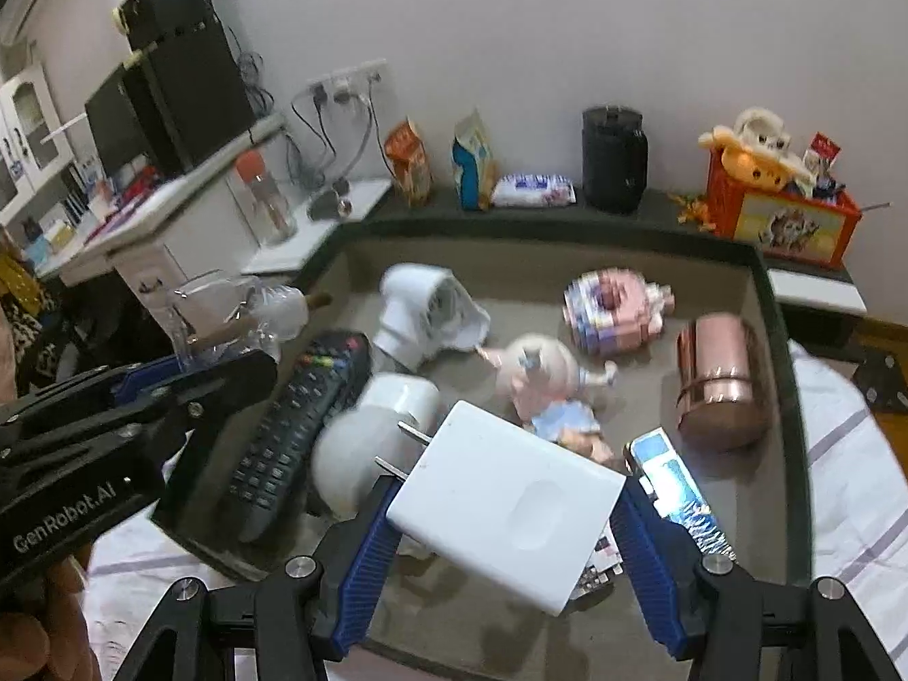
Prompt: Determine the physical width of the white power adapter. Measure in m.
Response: 0.05

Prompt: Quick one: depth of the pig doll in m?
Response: 0.19

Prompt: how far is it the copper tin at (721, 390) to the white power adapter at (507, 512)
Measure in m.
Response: 0.12

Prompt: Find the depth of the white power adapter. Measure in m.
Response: 0.10

